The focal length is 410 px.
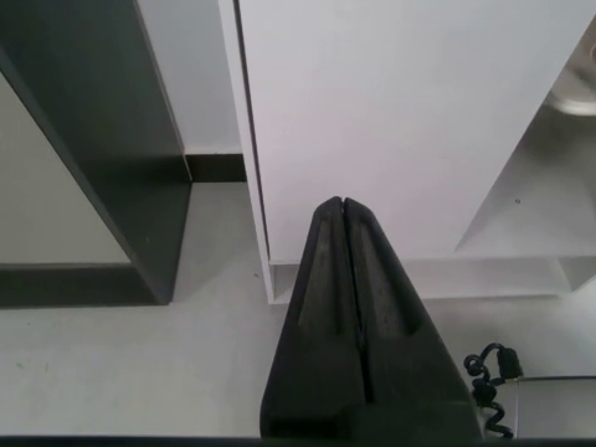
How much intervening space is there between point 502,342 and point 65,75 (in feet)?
1.93

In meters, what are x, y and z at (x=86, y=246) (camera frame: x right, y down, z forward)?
(-0.228, 0.025, 0.442)

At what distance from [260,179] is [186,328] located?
29.3 cm

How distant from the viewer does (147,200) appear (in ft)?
1.65

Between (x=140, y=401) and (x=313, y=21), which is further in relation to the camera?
(x=140, y=401)

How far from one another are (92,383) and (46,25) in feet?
1.38

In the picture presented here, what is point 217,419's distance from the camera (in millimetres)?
496

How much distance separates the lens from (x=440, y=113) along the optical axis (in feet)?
1.00

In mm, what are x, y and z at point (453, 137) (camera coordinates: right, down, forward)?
(126, -70, 323)

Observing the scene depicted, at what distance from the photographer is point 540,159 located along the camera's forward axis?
554 mm

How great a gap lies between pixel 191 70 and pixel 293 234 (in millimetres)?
275

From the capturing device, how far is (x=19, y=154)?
33.3cm

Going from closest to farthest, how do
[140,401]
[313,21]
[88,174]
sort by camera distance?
1. [313,21]
2. [88,174]
3. [140,401]

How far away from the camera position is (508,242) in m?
0.48

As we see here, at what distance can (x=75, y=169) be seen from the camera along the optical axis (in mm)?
351

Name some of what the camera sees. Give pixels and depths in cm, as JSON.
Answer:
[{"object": "floor", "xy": [101, 360], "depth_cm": 53.7}]

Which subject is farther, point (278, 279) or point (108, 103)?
point (278, 279)

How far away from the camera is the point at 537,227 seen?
1.614 ft
